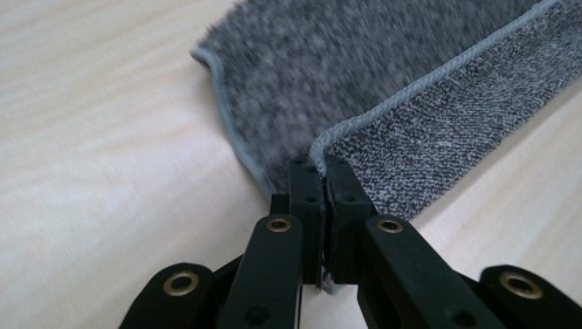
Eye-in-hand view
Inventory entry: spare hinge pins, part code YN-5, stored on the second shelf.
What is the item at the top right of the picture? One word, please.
Cloth
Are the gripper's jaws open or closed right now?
Closed, or nearly so
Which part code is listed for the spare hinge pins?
YN-5
How far is the grey fuzzy cloth located at 424,129 from me, looking through this camera (centimetres)?
From the lens, the grey fuzzy cloth located at 424,129 is about 14.0 centimeters away.
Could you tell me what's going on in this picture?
A black robotic gripper is pinching the edge of a fuzzy grey cloth that lies partly folded on a pale wood-grain surface.
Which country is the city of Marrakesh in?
Morocco
